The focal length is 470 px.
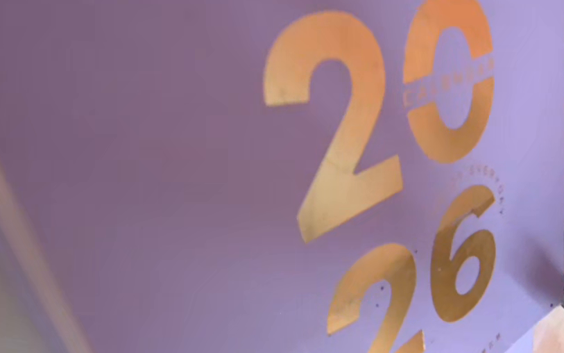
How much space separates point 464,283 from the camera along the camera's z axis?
12.6 cm

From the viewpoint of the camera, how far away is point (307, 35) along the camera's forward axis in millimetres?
77

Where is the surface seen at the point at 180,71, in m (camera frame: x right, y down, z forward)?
(-0.012, -0.012, 0.068)

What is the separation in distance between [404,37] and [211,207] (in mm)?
47

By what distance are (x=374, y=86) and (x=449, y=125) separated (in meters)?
0.03

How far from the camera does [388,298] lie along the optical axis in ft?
0.35

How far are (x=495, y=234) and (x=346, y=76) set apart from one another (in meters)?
0.08

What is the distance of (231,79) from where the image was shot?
0.07m

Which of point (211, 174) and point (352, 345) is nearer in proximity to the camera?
point (211, 174)

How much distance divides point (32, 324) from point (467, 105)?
94mm

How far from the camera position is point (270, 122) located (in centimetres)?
7.7

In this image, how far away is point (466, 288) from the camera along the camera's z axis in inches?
5.01

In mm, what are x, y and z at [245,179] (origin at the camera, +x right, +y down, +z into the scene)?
(-5, 1, 76)

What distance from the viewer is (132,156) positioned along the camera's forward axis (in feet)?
0.22

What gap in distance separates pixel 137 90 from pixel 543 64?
0.369 feet

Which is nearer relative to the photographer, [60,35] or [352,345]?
[60,35]

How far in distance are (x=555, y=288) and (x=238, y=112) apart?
148 millimetres

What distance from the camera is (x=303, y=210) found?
84mm

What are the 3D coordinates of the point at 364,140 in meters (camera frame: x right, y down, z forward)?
(0.016, -0.006, 0.089)

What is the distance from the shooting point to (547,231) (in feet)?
0.49
